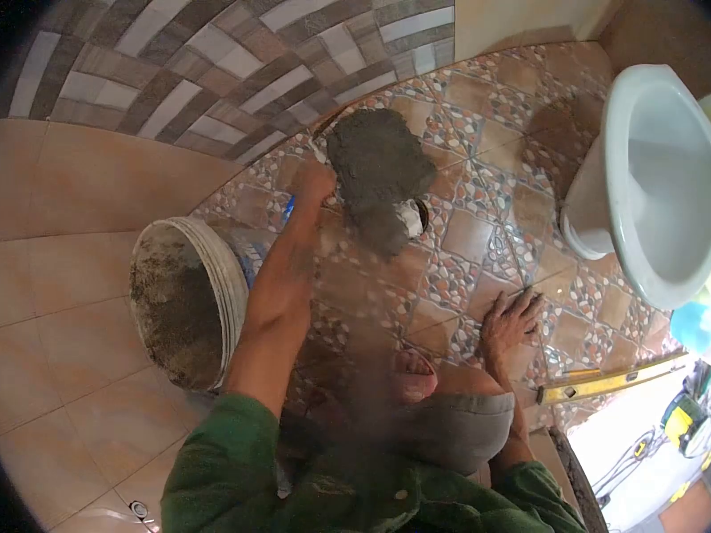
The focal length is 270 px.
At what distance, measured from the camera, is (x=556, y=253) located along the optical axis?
461mm

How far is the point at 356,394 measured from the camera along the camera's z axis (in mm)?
632

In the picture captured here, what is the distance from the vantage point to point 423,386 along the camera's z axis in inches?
22.81

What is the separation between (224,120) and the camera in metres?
0.445

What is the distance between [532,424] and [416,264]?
0.528 m

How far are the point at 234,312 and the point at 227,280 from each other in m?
0.045

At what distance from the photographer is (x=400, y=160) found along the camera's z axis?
0.535 meters

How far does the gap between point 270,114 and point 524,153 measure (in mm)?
542

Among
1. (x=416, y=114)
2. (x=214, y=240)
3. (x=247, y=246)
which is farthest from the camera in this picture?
(x=416, y=114)

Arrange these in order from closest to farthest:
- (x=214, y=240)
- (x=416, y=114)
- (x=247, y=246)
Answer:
(x=214, y=240) < (x=247, y=246) < (x=416, y=114)

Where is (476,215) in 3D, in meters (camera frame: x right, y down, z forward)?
(0.245, -0.106, 0.513)

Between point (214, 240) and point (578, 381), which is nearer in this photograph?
point (214, 240)

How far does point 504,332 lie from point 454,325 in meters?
0.115

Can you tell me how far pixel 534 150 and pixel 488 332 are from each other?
0.409 m

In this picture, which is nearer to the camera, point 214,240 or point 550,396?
point 214,240

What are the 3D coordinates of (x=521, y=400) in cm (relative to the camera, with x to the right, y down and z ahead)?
(39.0, 32.2, 50.8)

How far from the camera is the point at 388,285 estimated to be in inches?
22.72

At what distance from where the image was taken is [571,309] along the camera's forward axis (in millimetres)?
456

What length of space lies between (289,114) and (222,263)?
37.1cm

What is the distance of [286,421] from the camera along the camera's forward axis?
70.5 centimetres

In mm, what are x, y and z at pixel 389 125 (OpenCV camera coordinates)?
(70, -303, 528)

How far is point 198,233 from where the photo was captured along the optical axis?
1.138 feet

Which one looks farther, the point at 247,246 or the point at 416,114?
the point at 416,114
